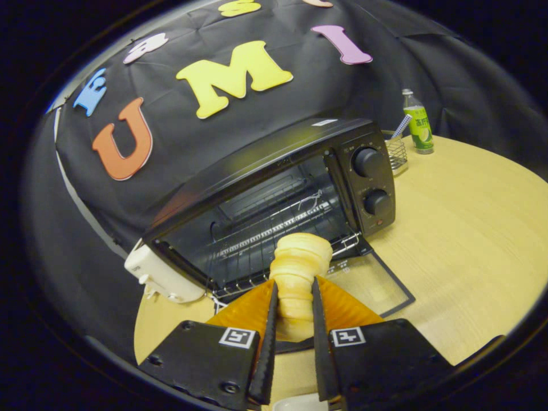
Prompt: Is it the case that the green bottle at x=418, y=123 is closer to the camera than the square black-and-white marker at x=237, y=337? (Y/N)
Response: N.

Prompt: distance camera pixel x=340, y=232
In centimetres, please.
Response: 24.8 centimetres.

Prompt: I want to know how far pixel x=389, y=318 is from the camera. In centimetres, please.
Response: 13.4 centimetres.

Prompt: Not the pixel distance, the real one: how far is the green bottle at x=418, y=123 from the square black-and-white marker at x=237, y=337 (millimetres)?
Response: 525 millimetres.

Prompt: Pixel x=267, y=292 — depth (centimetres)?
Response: 11.4 centimetres.

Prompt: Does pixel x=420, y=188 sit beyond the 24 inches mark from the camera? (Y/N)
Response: N.

